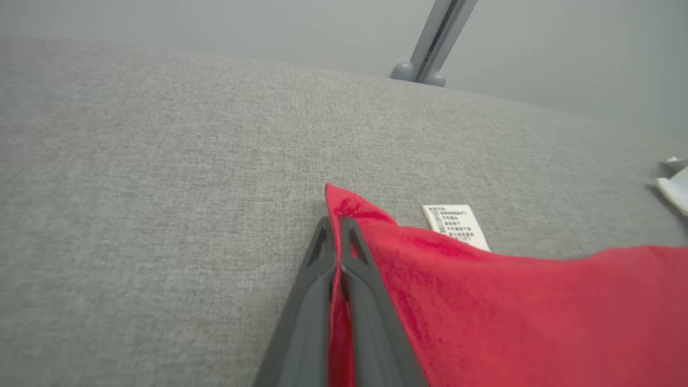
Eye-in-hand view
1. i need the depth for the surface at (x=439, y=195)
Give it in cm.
Around 15 centimetres
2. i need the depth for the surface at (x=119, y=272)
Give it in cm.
Around 9 centimetres
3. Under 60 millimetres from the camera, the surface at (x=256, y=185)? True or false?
False
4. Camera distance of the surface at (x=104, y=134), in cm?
Around 12 centimetres
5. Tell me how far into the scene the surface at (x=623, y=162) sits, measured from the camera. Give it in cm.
Around 25 centimetres
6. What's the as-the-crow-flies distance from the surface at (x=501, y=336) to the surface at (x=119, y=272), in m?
Around 0.14 metres
